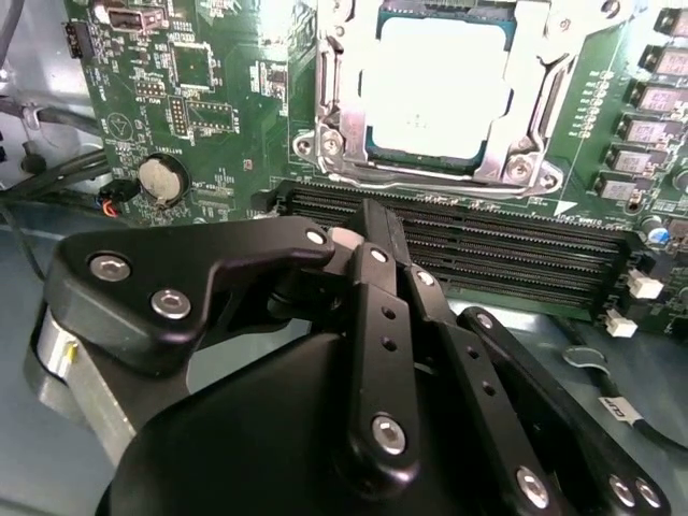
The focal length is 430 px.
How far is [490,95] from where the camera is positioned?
0.461ft

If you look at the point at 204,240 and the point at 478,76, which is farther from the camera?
the point at 478,76

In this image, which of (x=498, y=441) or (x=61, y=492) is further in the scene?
(x=61, y=492)

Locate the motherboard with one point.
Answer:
(194, 96)

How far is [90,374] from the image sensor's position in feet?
0.23

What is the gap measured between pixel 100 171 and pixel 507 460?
0.22 m

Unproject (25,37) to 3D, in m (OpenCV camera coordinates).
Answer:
(-0.142, -0.097, 0.189)

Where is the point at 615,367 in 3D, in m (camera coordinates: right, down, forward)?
(0.111, 0.046, 0.172)

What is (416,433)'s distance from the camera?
0.220 feet

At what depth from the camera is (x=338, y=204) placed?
18.2cm

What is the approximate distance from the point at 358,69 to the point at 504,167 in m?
0.06

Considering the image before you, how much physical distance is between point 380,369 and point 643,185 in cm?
13.4

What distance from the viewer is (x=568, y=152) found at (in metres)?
0.15

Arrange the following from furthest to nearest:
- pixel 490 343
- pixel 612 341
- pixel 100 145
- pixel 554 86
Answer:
pixel 100 145
pixel 612 341
pixel 554 86
pixel 490 343

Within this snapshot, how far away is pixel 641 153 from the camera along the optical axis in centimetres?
14.0

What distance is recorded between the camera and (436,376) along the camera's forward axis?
0.10 meters

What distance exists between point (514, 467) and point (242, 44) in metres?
0.16

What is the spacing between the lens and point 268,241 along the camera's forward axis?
0.339 feet
